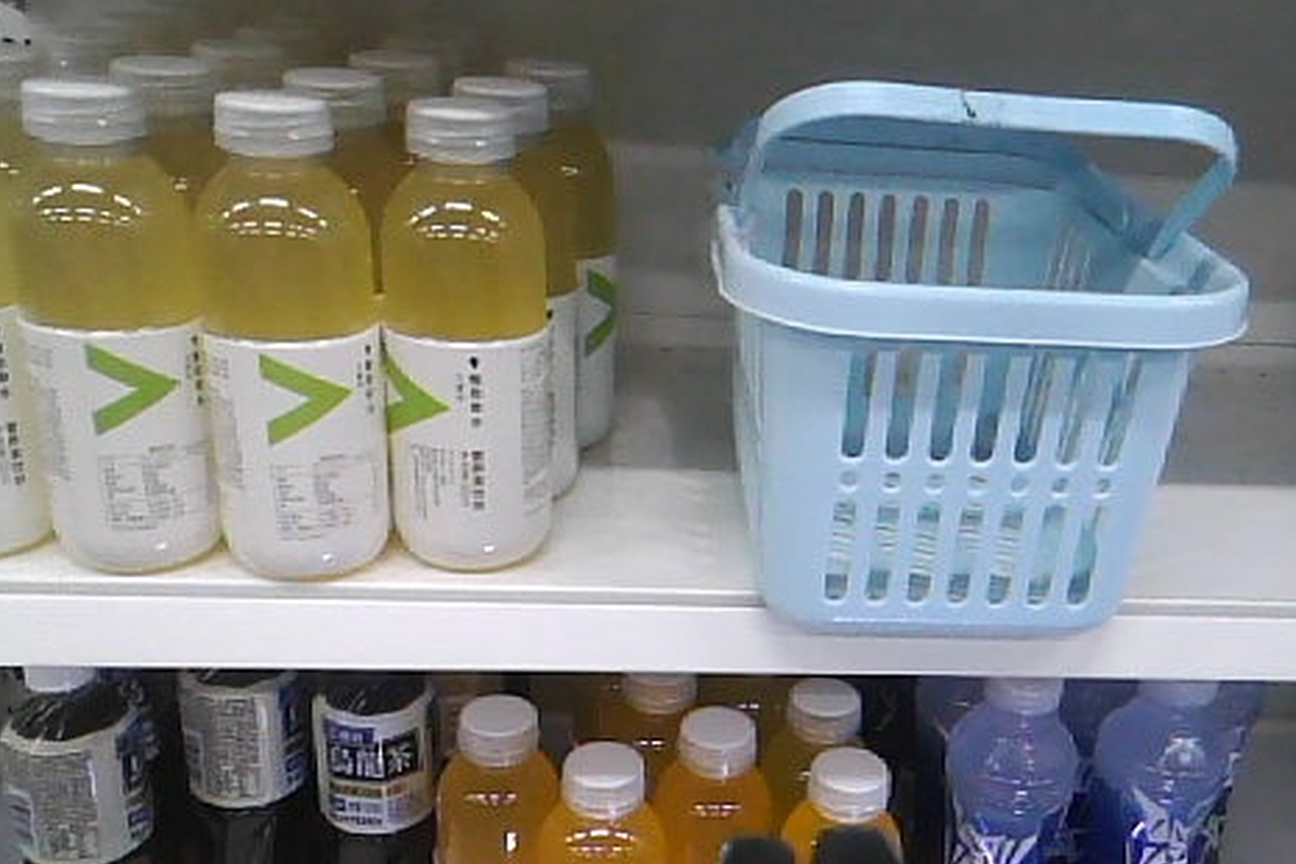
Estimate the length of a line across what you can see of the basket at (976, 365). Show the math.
True size ≈ 21.1 cm
Edge pixels: (971, 634), (983, 93)
Size in the image = √((983 - 971)² + (634 - 93)²) = 541 px
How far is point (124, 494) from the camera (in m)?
0.534
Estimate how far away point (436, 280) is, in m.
0.523
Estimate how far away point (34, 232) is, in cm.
49.6
